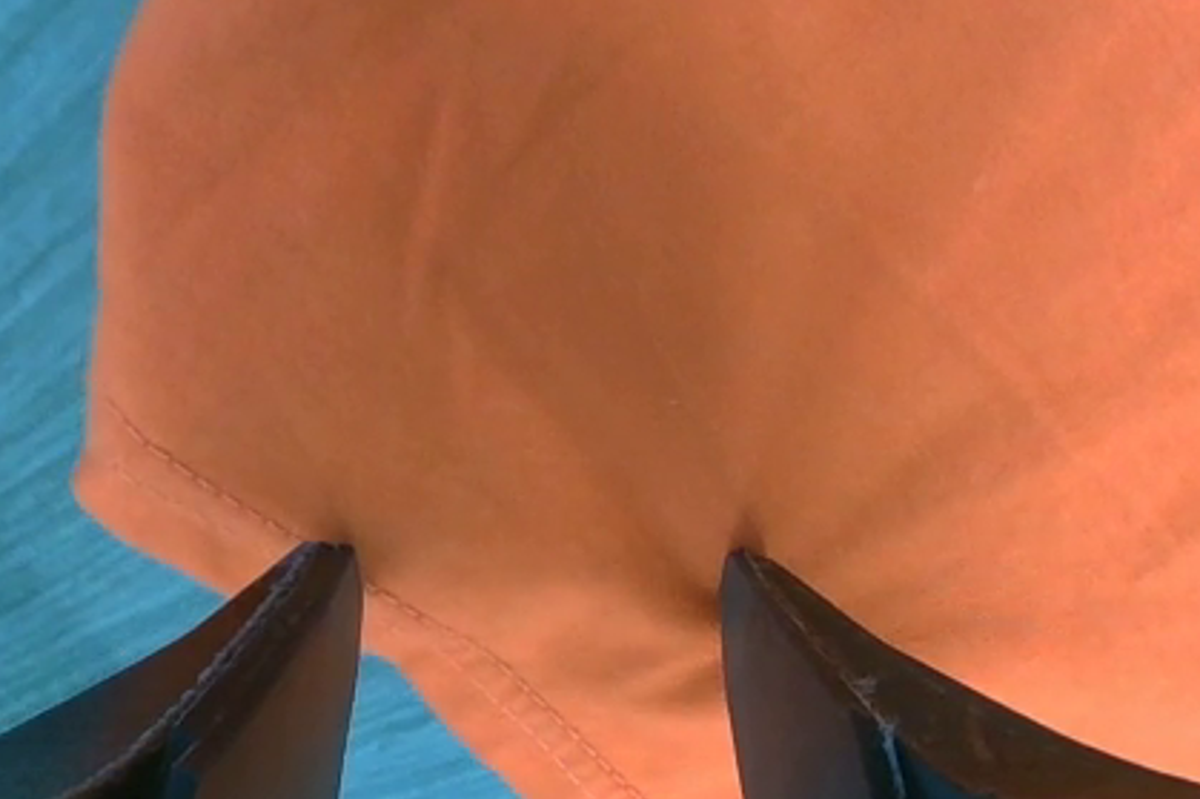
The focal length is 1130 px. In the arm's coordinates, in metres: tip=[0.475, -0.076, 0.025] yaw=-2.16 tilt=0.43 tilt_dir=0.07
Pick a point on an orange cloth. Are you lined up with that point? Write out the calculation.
Orange cloth: pixel (900, 167)
Going straight down, the gripper lands at: (548, 549)
Gap right in the picture: about 0.038 m
Gap up in the picture: about 0.057 m
Picture right, in the arm's axes = (cos(yaw), sin(yaw)) = (cos(-2.16), sin(-2.16)) = (-0.556, -0.831)
Picture up, in the arm's axes = (-sin(yaw), cos(yaw)) = (0.831, -0.556)
Move = gap right * picture right + gap up * picture up = 0.038 * (-0.556, -0.831) + 0.057 * (0.831, -0.556) = (0.026, -0.063) m
Goal = tip + move = (0.475, -0.076) + (0.026, -0.063) = (0.501, -0.139) m
Distance to move = sqrt(0.026^2 + (-0.063)^2) = 0.068 m
Lined up (within 0.02 m)? 0.068 >= 0.02, so no
